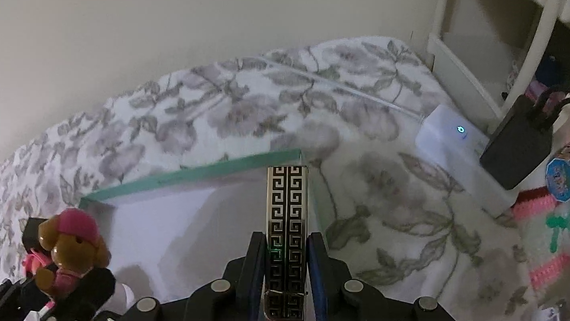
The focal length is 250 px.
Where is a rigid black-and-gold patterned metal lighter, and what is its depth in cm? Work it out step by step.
Location: (286, 233)
Edges: (267, 243), (305, 244)
Span in pixels = sqrt((305 - 267)^2 + (244 - 243)^2) = 38 px
True span ≈ 1.8 cm
Distance = focal length * true span / span in pixels = 250 * 1.8 / 38 = 11.8 cm
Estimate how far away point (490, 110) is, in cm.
23.3
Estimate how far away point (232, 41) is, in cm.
32.4
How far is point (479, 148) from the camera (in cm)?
17.0
